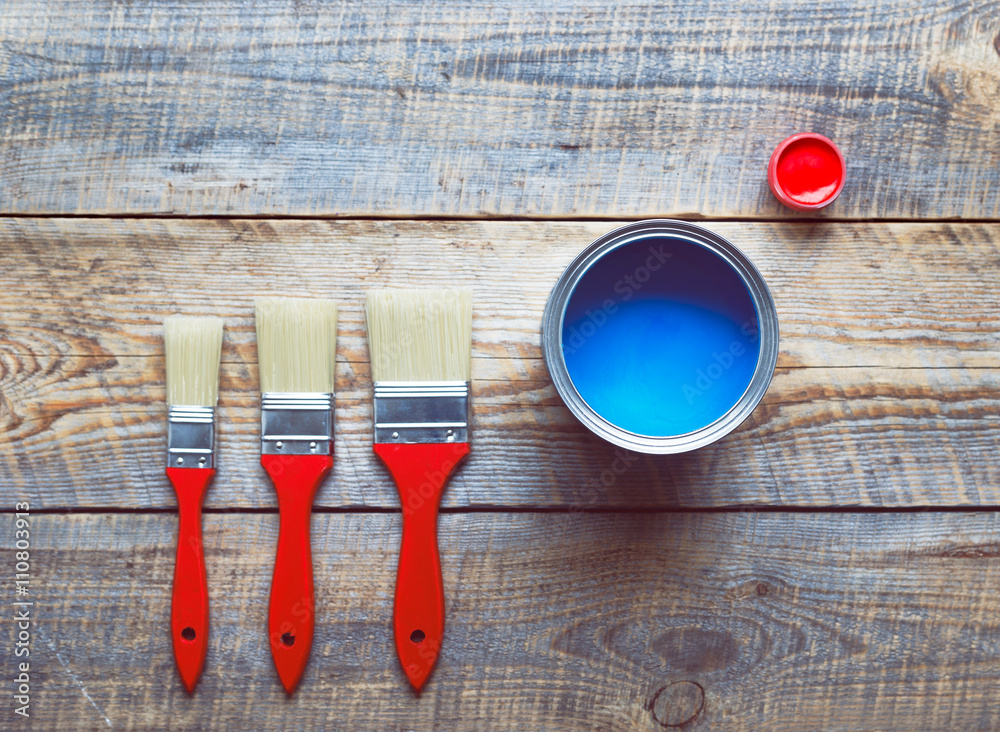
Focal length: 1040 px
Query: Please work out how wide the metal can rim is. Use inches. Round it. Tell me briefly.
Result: The metal can rim: about 4 inches.
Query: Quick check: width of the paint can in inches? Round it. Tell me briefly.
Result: 4 inches or so.
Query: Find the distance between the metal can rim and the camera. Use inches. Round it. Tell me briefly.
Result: It's roughly 19 inches from the lens.
